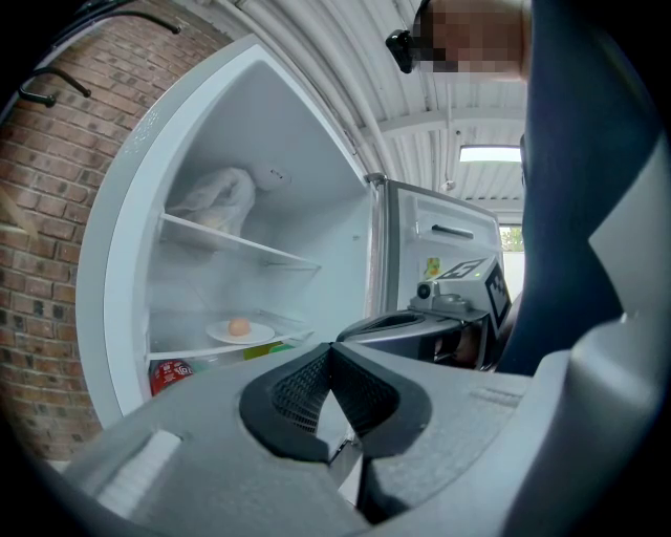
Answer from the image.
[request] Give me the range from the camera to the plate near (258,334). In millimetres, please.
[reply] 329mm
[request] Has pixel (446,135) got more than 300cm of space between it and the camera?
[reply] no
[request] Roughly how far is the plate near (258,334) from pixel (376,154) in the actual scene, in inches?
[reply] 78.9in
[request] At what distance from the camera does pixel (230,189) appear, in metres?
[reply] 0.306m
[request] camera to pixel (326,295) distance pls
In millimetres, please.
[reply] 468mm
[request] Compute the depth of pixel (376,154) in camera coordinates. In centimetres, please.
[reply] 155.7cm
